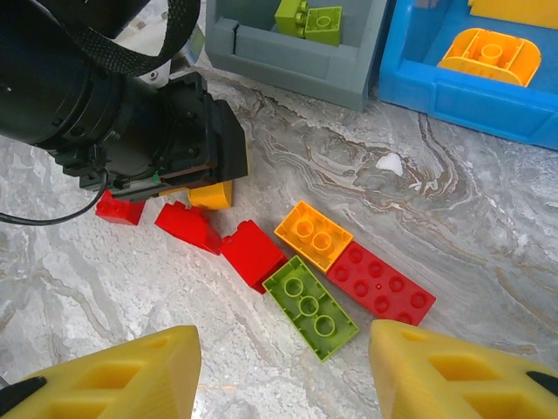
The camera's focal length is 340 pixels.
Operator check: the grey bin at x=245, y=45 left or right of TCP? The grey bin at x=245, y=45? left.
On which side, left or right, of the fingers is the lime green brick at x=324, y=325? Right, that's it.
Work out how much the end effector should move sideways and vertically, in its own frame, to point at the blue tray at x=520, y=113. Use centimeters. Move the gripper 15.3 cm right and 3.6 cm up.
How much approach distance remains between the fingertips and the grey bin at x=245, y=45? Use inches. Estimated 9.8 in.
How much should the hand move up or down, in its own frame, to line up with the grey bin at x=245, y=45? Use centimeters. For the arm to point straight at the grey bin at x=245, y=45, its up/down shift in the gripper frame is 7.5 cm up.
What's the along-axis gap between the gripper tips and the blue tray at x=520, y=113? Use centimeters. 15.1 cm in the pointing direction.
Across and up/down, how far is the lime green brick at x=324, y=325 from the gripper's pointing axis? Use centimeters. Go 2.8 cm right and 8.8 cm down.
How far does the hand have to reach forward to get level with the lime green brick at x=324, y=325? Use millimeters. The lime green brick at x=324, y=325: 96 mm.
